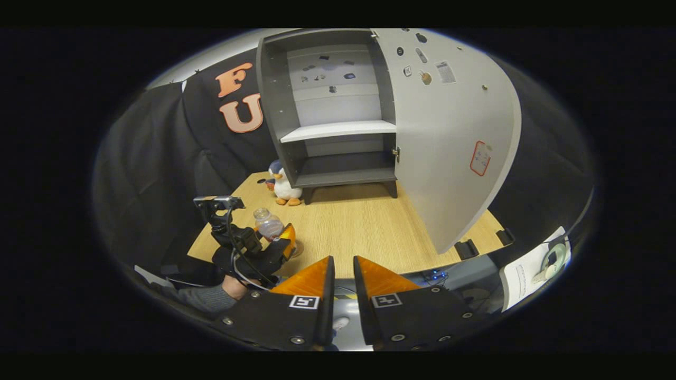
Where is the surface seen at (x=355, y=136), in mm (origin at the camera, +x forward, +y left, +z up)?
(807, -94, 410)

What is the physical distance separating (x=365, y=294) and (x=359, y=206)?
1.802 feet

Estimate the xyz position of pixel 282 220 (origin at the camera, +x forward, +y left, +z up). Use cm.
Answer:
(62.5, 22.8, -8.4)

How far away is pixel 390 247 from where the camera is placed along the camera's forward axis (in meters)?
0.465

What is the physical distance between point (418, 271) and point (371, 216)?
0.284 m

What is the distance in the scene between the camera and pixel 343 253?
0.476m

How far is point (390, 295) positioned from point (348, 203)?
575mm

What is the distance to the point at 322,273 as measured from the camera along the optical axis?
4.47 inches

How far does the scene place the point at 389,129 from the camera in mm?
451

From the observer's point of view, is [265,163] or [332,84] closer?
[332,84]

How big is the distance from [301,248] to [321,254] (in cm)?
7.7

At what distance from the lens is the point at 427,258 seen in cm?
40.4

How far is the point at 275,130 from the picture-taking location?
1.435 ft

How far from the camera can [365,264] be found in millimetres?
127

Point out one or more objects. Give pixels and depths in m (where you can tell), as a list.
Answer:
- bottle (268, 224)
- cabinet (338, 105): 0.657 m
- door (449, 132)

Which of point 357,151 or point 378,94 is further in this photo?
point 357,151

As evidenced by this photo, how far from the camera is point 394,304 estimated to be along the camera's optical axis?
0.200 feet

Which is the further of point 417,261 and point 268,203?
point 268,203
